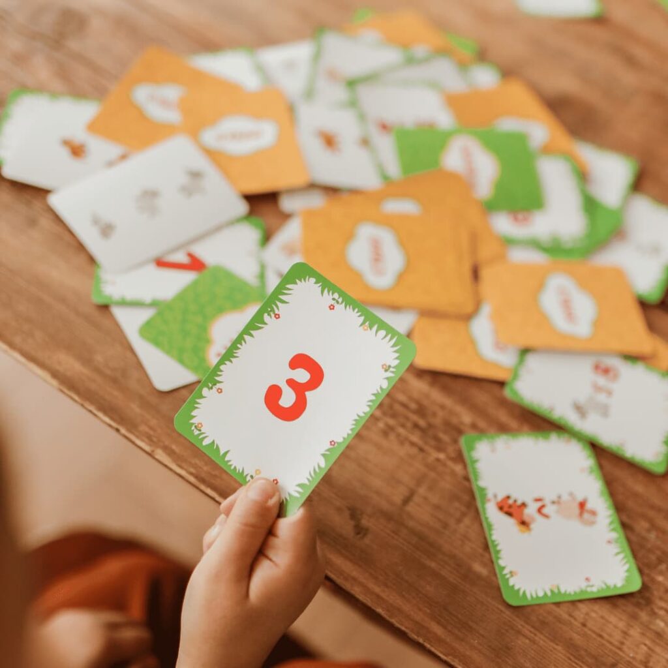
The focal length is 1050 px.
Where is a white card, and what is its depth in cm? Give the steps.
Pixel: (149, 204)
Edge pixels: (66, 224), (229, 184)
Span in pixels = √((229 − 66)² + (224 − 184)²) = 168 px
Actual span ≈ 8.6 cm
Depth = focal length × actual span ÷ span in pixels = 1050 × 8.6 ÷ 168 = 53.8 cm
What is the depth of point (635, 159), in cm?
62.6
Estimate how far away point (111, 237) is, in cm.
52.5
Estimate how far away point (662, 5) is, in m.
0.71
